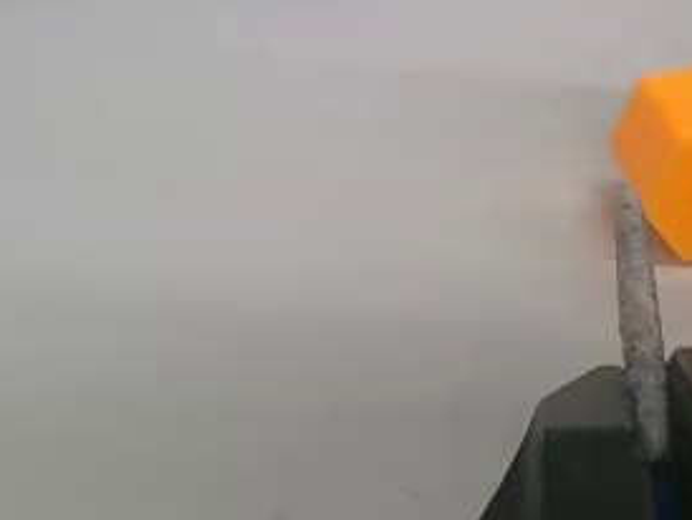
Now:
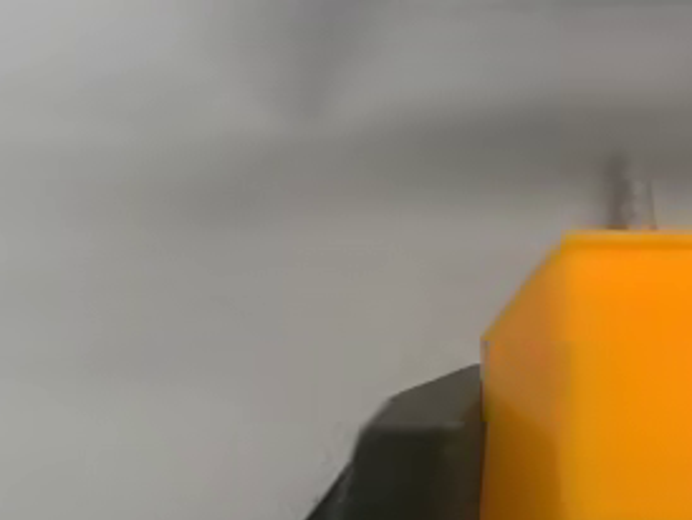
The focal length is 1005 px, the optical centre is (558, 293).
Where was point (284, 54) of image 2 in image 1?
[580, 120]
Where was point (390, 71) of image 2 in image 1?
hidden
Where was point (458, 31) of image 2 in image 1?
hidden
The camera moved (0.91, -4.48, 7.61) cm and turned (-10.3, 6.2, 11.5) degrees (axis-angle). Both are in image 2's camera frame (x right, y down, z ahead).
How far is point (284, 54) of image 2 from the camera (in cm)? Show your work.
Match in image 1: (580, 120)
Lens distortion: small
Corrected for the turn = (580, 120) rotated by (10.3, -6.2, -11.5) degrees = (414, -64)
Disparity in x = 414 − 284 = 130 px
Pixels from centre = 414 − 558 = -144 px
Depth = (focal length × move right − pixels from centre × move ahead) ÷ disparity = (1005 × 0.91 − (-144) × 7.61) ÷ 130 = (914.55 − (-1095.84)) ÷ 130 = 2010.39 ÷ 130 = 15.5 cm
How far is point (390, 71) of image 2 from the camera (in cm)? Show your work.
Match in image 1: hidden, so can't triangulate
Estimated depth ≈ 15.0 cm
